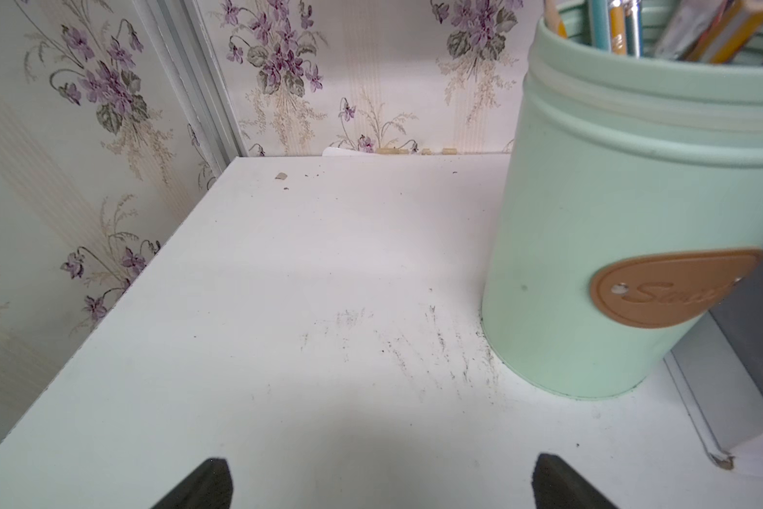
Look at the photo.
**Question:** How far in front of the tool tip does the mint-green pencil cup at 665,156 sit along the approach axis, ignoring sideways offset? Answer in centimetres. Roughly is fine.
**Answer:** About 4 cm.

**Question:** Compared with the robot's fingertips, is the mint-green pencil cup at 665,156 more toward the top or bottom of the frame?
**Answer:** The mint-green pencil cup at 665,156 is nearer the top of the frame than the robot's fingertips.

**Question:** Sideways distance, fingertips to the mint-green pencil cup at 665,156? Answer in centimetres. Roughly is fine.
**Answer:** Roughly 8 cm right.

